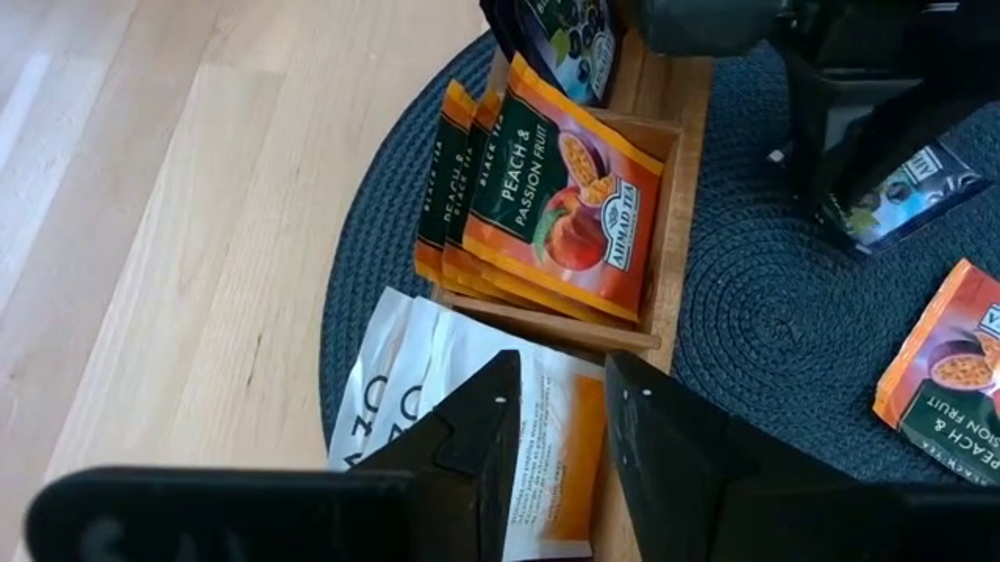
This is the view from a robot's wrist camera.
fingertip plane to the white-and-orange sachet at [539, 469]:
3.2 cm.
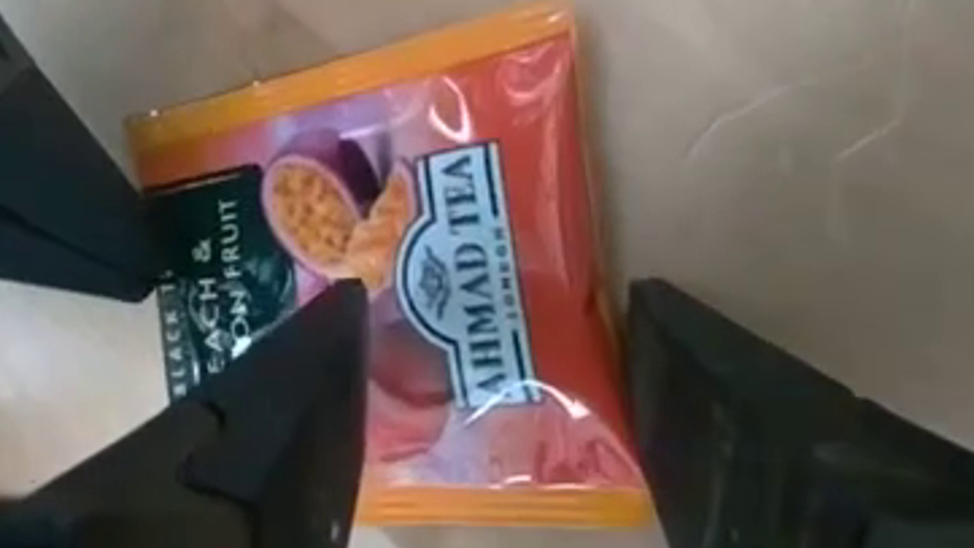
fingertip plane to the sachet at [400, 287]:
0.8 cm.
